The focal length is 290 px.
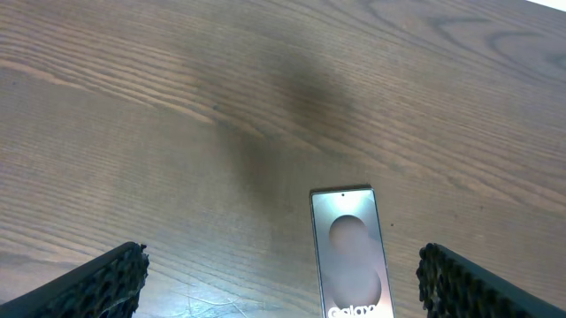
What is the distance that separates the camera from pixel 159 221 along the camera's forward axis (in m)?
0.31

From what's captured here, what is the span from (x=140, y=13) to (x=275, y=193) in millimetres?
303

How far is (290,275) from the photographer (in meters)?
0.31

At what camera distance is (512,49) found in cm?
43.9

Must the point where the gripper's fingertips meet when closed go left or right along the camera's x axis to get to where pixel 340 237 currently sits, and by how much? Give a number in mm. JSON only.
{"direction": "right", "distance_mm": 63}

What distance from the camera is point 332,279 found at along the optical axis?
12.20 inches

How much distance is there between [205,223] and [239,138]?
0.353 ft

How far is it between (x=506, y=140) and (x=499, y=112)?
1.63 inches

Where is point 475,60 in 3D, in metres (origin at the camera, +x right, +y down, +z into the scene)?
(0.284, -0.148, 0.425)

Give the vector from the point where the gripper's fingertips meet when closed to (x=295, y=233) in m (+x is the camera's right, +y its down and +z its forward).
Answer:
(0.013, 0.051, 0.231)

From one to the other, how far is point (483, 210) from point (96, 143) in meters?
0.48

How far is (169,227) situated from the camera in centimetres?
31.3

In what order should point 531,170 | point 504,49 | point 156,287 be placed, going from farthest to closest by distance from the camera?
point 504,49
point 531,170
point 156,287

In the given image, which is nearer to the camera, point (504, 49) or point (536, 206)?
point (536, 206)

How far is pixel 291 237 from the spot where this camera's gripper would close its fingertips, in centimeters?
23.6

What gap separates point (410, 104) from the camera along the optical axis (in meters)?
0.39

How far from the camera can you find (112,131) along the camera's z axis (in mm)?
335

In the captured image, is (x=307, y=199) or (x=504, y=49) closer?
(x=307, y=199)

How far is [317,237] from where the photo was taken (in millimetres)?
320

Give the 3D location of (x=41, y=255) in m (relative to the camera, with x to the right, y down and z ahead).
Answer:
(-0.251, 0.099, 0.292)

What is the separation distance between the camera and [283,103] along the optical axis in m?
0.37

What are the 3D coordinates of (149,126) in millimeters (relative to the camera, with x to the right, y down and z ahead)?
(-163, -39, 341)

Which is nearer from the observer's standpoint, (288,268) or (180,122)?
(288,268)

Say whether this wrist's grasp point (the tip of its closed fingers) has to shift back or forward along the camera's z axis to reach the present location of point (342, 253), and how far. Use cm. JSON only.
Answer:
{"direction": "forward", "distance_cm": 22.3}

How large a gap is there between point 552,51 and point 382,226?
40.7cm

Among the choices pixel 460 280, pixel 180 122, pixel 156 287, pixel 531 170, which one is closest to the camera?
pixel 460 280
